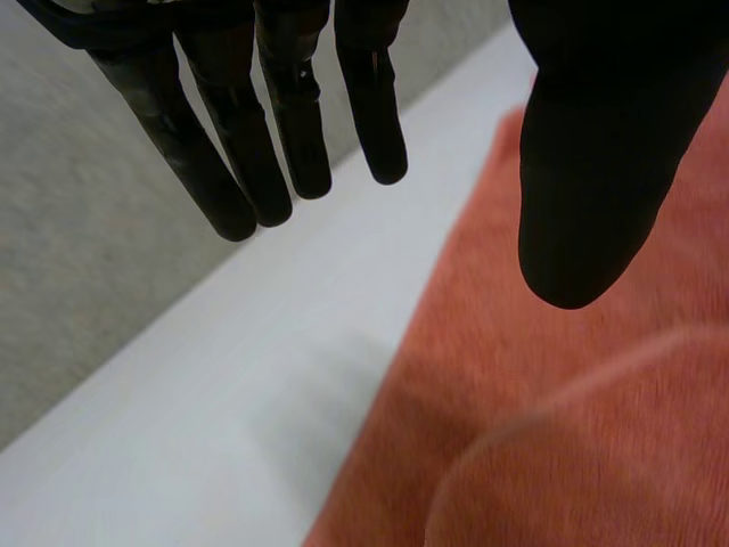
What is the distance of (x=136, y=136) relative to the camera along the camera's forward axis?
1.959 feet

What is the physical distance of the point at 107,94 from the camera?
56.6 cm

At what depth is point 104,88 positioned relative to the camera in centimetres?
56.2

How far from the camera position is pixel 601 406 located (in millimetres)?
236

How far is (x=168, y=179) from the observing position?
0.64 metres

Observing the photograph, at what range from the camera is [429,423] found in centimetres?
28.1

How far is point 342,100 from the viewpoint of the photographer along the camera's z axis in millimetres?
743
